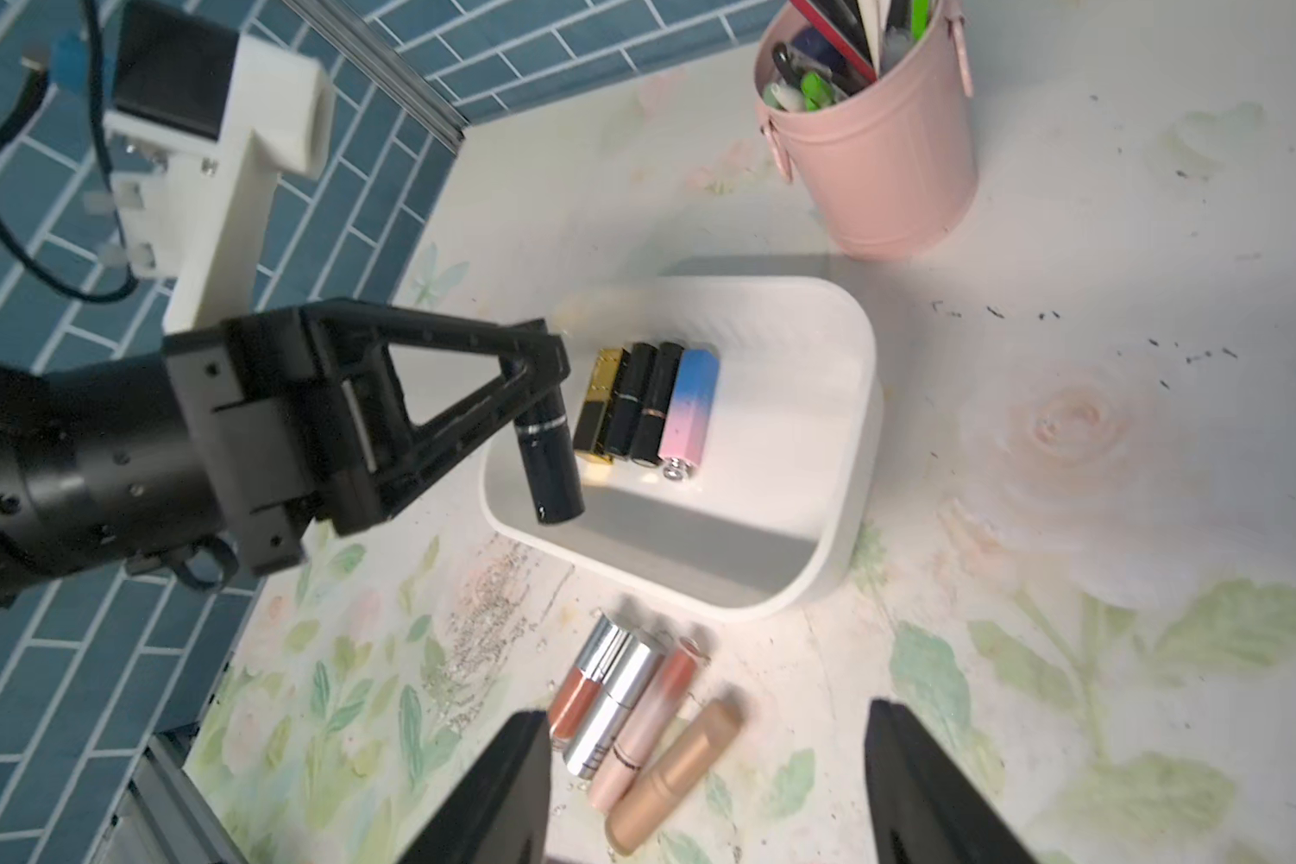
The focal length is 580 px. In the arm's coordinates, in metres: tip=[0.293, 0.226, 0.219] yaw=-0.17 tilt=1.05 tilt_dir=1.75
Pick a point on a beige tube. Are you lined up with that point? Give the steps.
Beige tube: at (681, 766)
Spot straight below the gripper: (939, 735)
Error right in the picture ≈ -0.123 m
Error up in the picture ≈ -0.015 m
Picture right, in the arm's axes = (cos(yaw), sin(yaw)) = (cos(-0.17), sin(-0.17)) = (0.986, -0.169)
Picture up, in the arm's axes = (-sin(yaw), cos(yaw)) = (0.169, 0.986)
Move = error right × picture right + error up × picture up = -0.123 × (0.986, -0.169) + (-0.015) × (0.169, 0.986) = (-0.124, 0.006) m
New position = tip + move = (0.293, 0.226) + (-0.124, 0.006) = (0.169, 0.232) m
Length of the move = √((-0.124)² + 0.006²) = 0.124 m
Lined up (within 0.02 m)? 0.124 ≥ 0.02, so no
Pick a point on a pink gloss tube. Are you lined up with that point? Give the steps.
Pink gloss tube: at (663, 697)
Spot straight below the gripper: (939, 735)
Error right in the picture ≈ -0.135 m
Error up in the picture ≈ 0.014 m
Picture right, in the arm's axes = (cos(yaw), sin(yaw)) = (cos(-0.17), sin(-0.17)) = (0.986, -0.169)
Picture up, in the arm's axes = (-sin(yaw), cos(yaw)) = (0.169, 0.986)
Move = error right × picture right + error up × picture up = -0.135 × (0.986, -0.169) + 0.014 × (0.169, 0.986) = (-0.131, 0.037) m
New position = tip + move = (0.293, 0.226) + (-0.131, 0.037) = (0.162, 0.263) m
Length of the move = √((-0.131)² + 0.037²) = 0.136 m
Lined up (within 0.02 m)? 0.136 ≥ 0.02, so no
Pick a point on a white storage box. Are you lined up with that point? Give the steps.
White storage box: at (732, 543)
Spot straight below the gripper: (939, 735)
Error right in the picture ≈ -0.099 m
Error up in the picture ≈ 0.092 m
Picture right, in the arm's axes = (cos(yaw), sin(yaw)) = (cos(-0.17), sin(-0.17)) = (0.986, -0.169)
Picture up, in the arm's axes = (-sin(yaw), cos(yaw)) = (0.169, 0.986)
Move = error right × picture right + error up × picture up = -0.099 × (0.986, -0.169) + 0.092 × (0.169, 0.986) = (-0.082, 0.107) m
New position = tip + move = (0.293, 0.226) + (-0.082, 0.107) = (0.211, 0.333) m
Length of the move = √((-0.082)² + 0.107²) = 0.135 m
Lined up (within 0.02 m)? 0.135 ≥ 0.02, so no
